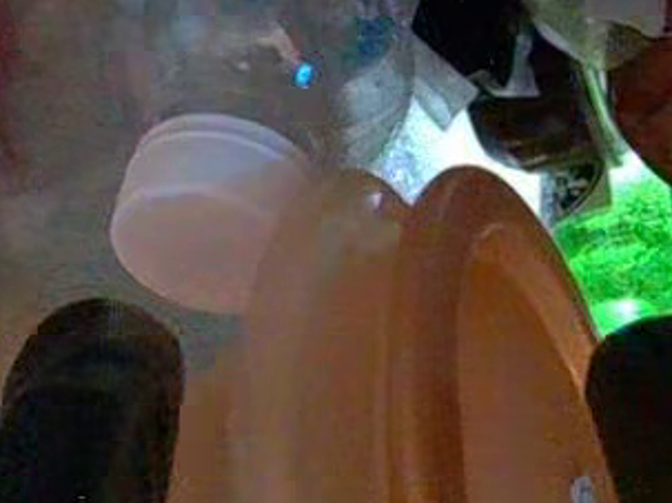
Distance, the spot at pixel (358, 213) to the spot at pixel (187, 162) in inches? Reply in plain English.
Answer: The estimated distance from the spot at pixel (187, 162) to the spot at pixel (358, 213) is 1.2in.
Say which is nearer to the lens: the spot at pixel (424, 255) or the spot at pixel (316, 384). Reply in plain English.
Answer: The spot at pixel (424, 255) and the spot at pixel (316, 384) differ in depth, and the closer of them is the spot at pixel (316, 384).
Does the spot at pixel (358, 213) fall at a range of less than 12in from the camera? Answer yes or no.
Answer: Yes.
